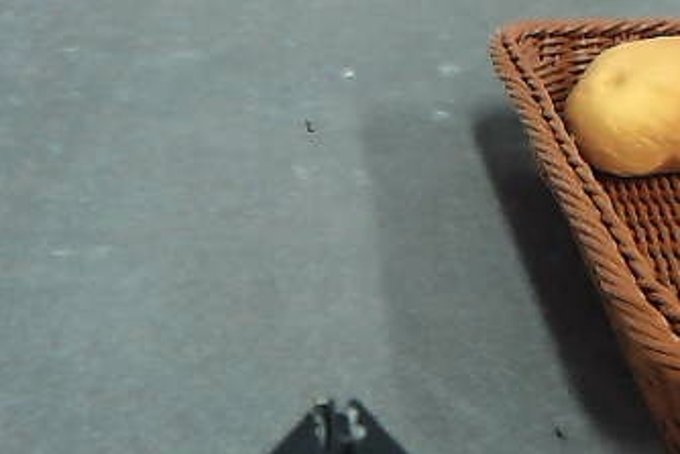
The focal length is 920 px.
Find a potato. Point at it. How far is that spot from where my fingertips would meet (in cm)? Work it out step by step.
Where the fingertips would meet: pixel (338, 432), depth ≈ 13.3 cm
Potato: pixel (656, 102), depth ≈ 40.5 cm
Forward = object depth - fingertip depth = 40.5 - 13.3 = 27.2 cm
Right of the fingertips ≈ 13.9 cm
Down from the fingertips ≈ -9.0 cm
Straight-line distance = √(forward² + right² + down²) = √(27.2² + 13.9² + (-9.0)²) = 31.8 cm
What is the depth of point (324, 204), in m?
0.44
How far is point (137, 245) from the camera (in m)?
0.41
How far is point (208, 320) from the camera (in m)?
0.36
